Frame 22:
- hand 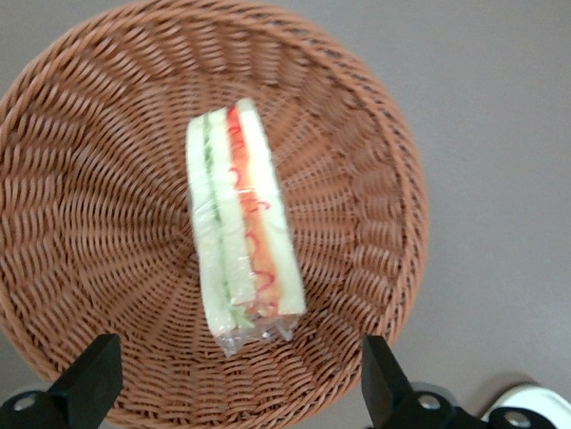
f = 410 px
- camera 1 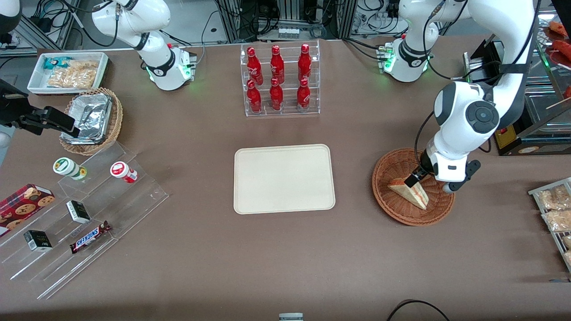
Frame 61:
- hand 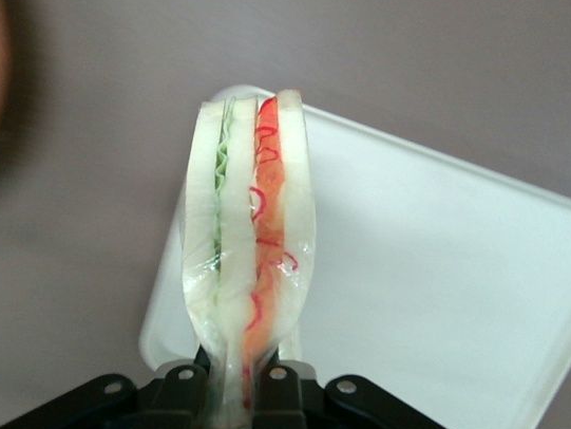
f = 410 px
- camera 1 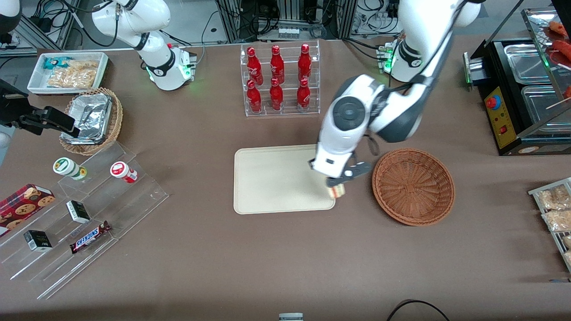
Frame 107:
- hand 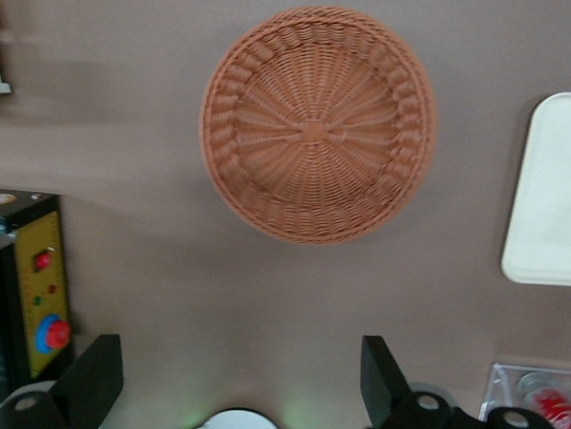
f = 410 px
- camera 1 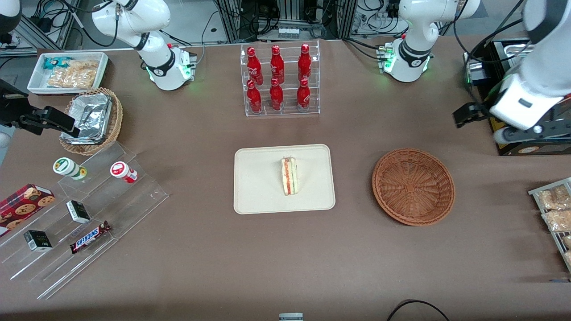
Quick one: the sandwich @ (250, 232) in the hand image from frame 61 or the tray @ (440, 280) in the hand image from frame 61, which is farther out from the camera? The tray is more distant.
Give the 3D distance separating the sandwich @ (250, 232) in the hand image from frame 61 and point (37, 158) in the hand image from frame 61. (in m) My estimate is 0.278 m.
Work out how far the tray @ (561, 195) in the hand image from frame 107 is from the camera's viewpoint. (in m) That's 0.568 m.
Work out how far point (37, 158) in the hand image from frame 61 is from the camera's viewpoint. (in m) About 0.329 m from the camera.
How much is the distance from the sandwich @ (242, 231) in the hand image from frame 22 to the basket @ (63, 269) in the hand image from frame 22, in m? Approximately 0.171 m.
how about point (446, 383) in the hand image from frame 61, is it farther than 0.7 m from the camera No
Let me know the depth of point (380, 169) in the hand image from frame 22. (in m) Close to 0.273 m.
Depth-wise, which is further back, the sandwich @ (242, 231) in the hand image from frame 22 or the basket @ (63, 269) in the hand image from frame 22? The basket is the more distant one.
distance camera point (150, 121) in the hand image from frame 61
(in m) The camera is 0.327 m from point (150, 121) in the hand image from frame 61.
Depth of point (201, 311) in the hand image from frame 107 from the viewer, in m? Point (201, 311) in the hand image from frame 107 sits about 0.660 m away.
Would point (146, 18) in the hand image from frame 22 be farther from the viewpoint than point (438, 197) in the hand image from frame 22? No
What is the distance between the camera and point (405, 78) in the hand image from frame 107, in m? Roughly 0.493 m from the viewpoint.
